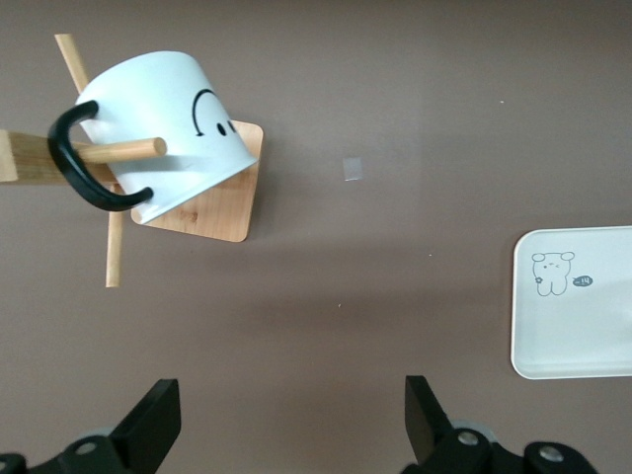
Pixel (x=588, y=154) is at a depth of 0.516m.
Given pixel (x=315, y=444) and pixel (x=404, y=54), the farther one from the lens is pixel (x=315, y=444).
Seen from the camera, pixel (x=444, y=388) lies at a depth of 0.563m.
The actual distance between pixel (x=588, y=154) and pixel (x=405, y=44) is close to 0.289m.
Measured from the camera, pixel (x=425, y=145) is 0.515m away.
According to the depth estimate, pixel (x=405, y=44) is 0.497m from the camera.
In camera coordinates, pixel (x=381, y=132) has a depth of 0.513m.
